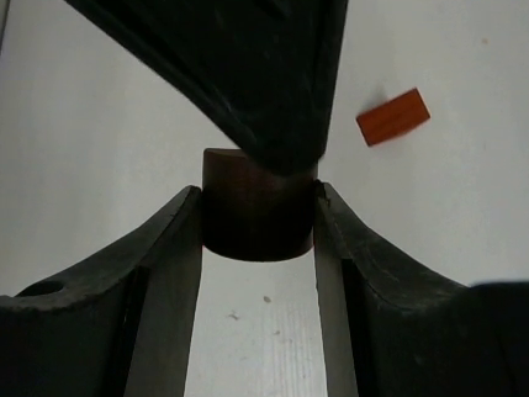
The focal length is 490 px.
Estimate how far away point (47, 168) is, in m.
0.35
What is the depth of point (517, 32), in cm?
51.5
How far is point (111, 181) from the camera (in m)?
0.35
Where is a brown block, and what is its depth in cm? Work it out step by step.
Pixel: (387, 122)
Edge pixels: (363, 133), (423, 104)
Apparent span = √((423 - 363)² + (133 - 104)²) = 67 px
Physical span ≈ 5.5 cm
Depth = focal length · physical span / apparent span = 490 · 5.5 / 67 = 40.2 cm
